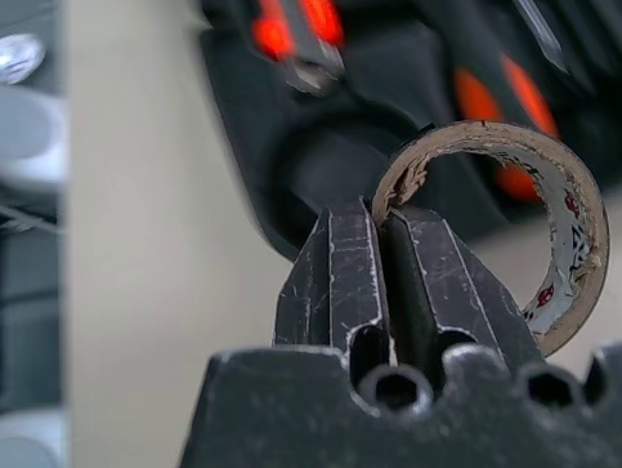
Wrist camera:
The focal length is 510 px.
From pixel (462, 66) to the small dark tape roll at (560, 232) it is 0.09 m.
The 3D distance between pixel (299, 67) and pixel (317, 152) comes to 0.03 m.
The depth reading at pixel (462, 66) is 0.17 m.
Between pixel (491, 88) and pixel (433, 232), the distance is 0.10 m.
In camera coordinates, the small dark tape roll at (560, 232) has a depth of 0.10 m.
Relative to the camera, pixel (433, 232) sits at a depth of 0.08 m.
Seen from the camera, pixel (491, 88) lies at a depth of 0.16 m.
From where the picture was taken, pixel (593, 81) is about 0.17 m away.
